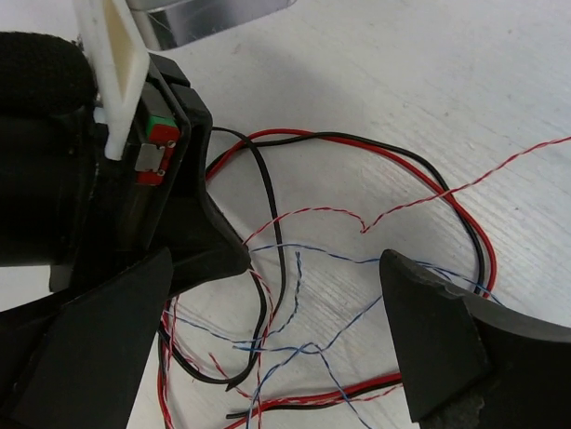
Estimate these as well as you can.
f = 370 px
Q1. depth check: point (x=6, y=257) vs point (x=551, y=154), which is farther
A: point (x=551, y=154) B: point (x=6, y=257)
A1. A: point (x=551, y=154)

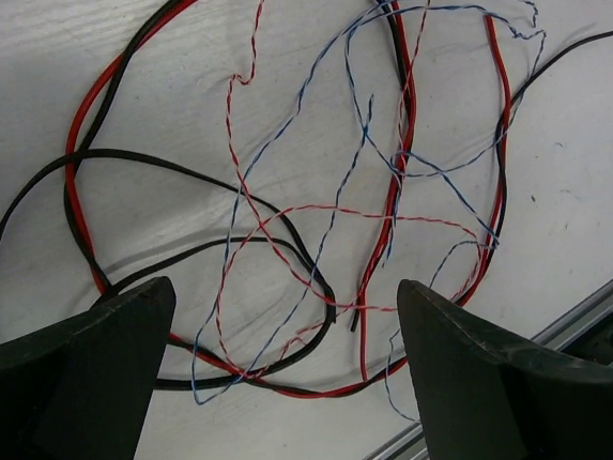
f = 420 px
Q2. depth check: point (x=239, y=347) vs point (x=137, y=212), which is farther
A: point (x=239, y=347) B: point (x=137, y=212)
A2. A: point (x=239, y=347)

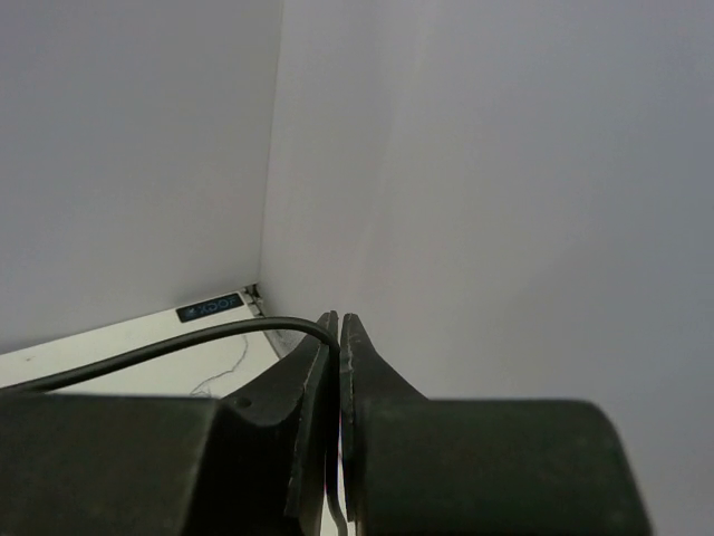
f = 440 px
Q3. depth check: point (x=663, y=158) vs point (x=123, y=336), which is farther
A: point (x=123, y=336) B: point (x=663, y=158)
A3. A: point (x=123, y=336)

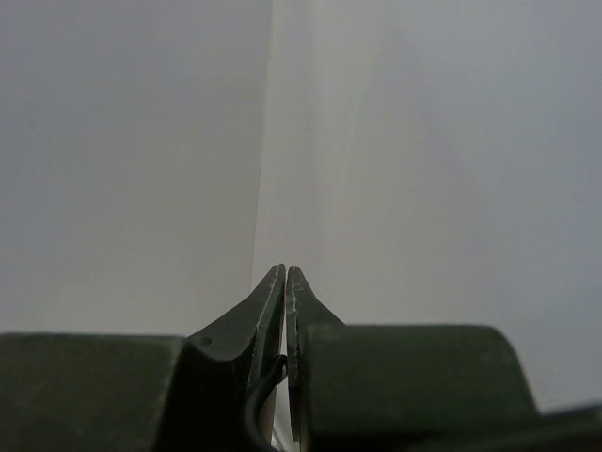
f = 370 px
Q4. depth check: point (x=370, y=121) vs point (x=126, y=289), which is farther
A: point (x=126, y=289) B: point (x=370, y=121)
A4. A: point (x=126, y=289)

